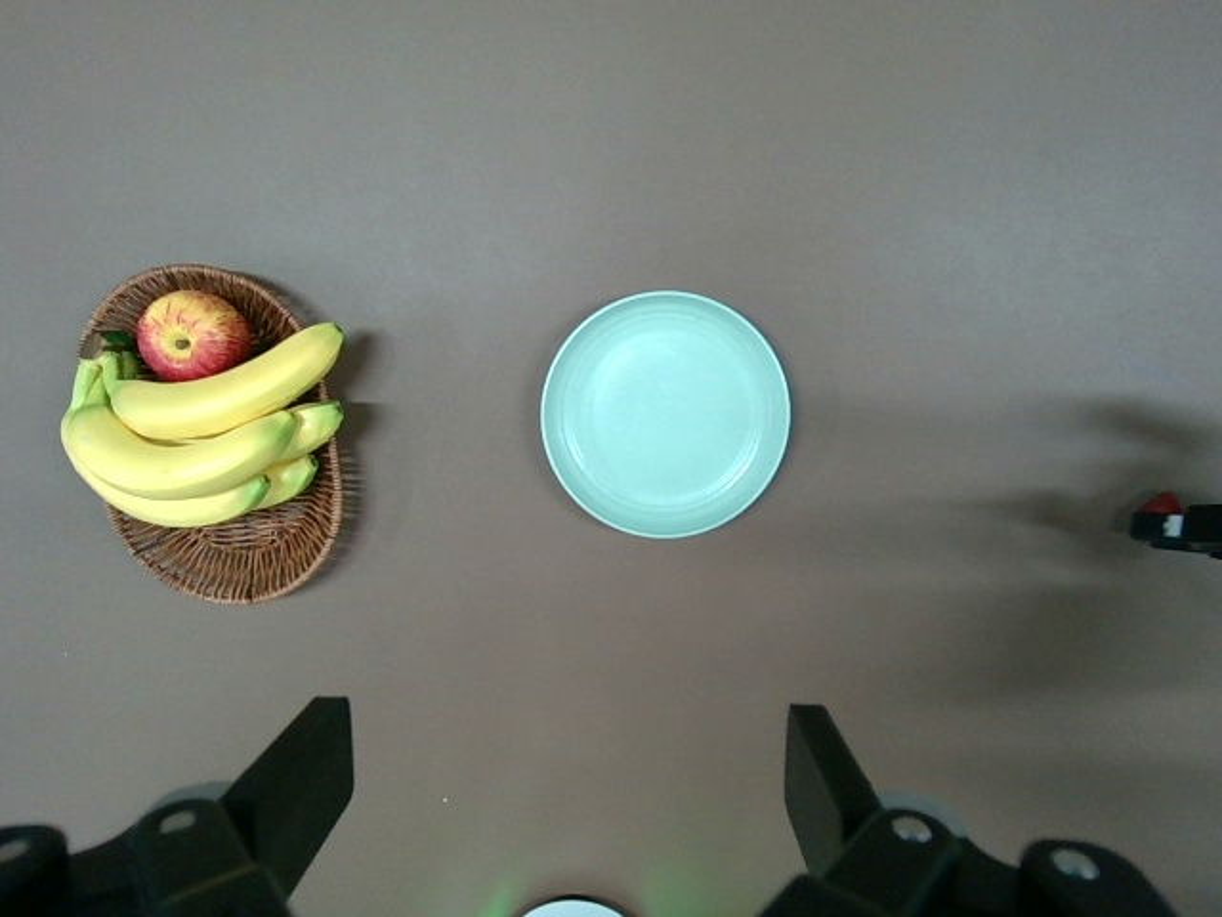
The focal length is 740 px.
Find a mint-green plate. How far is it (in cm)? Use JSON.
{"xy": [663, 415], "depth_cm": 61.1}
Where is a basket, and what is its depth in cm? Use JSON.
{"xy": [252, 558], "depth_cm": 63.9}
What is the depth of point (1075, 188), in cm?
57.5
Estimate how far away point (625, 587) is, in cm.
64.6
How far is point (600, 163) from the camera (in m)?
0.580
